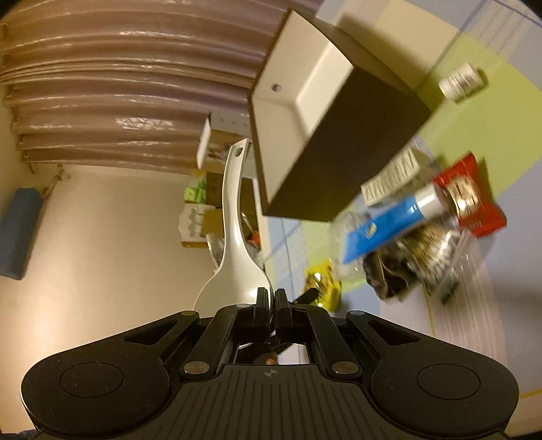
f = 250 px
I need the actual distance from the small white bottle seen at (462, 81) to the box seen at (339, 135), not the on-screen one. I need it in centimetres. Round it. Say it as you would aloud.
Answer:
fifteen centimetres
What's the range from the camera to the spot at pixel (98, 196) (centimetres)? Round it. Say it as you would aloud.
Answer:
one hundred seventy-five centimetres
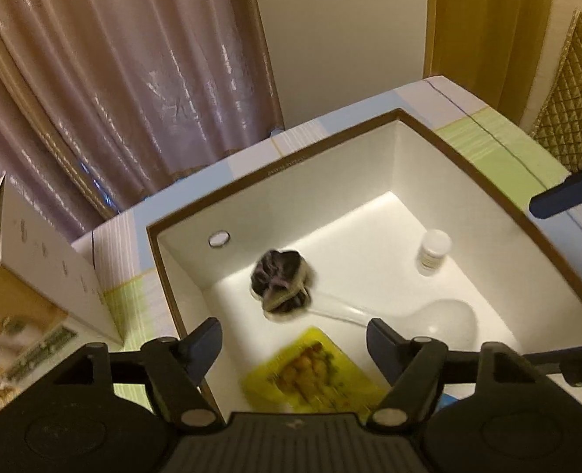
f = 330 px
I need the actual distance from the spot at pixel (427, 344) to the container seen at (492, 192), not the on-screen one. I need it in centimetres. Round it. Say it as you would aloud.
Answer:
eighteen centimetres
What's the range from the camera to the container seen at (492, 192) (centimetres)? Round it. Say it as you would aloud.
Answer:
twenty-one centimetres
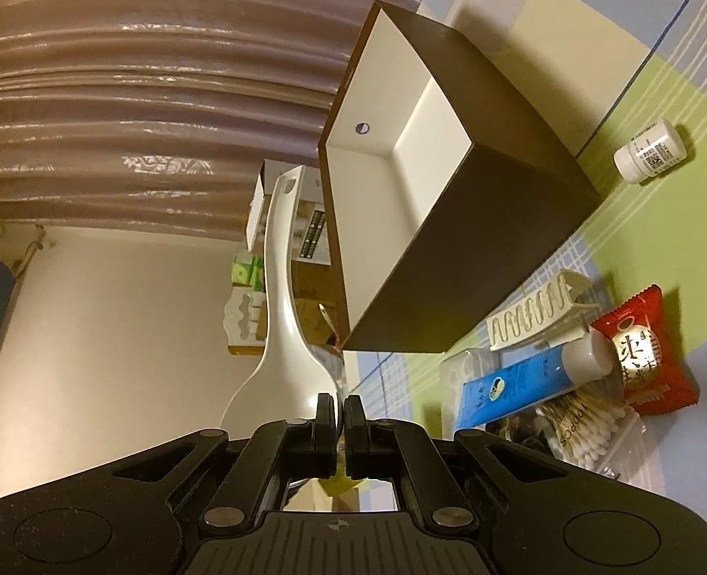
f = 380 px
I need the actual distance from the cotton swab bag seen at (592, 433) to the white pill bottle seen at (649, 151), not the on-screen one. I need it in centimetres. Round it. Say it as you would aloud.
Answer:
sixteen centimetres
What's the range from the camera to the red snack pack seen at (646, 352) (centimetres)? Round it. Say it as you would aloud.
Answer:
fifteen centimetres
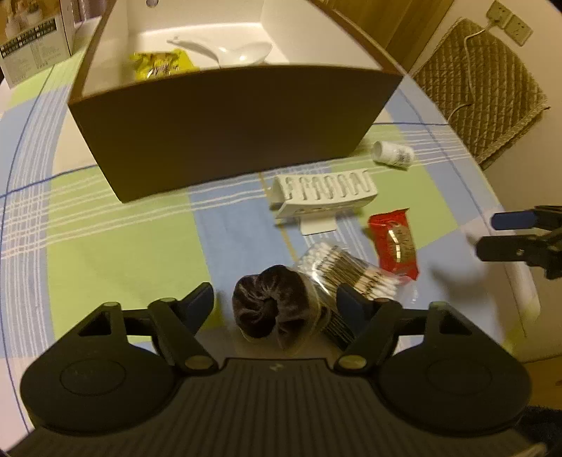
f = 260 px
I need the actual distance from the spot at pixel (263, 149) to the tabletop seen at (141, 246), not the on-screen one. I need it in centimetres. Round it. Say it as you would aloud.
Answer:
thirteen centimetres
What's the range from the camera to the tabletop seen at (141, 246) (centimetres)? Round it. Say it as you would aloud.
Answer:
nineteen centimetres
